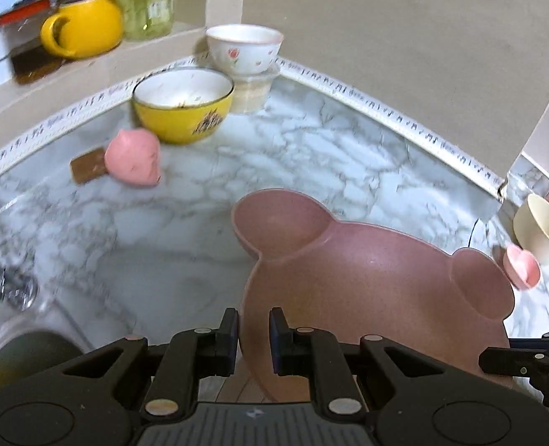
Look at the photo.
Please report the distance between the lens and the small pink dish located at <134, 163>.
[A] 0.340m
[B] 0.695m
[A]
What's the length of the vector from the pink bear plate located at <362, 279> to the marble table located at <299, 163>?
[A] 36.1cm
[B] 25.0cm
[B]
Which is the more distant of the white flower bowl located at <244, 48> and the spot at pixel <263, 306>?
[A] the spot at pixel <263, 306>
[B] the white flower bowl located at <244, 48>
[B]
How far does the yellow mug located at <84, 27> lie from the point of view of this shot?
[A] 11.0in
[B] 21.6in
[A]
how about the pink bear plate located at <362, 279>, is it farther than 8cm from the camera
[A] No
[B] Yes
[B]
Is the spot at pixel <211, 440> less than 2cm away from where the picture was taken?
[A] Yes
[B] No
[B]
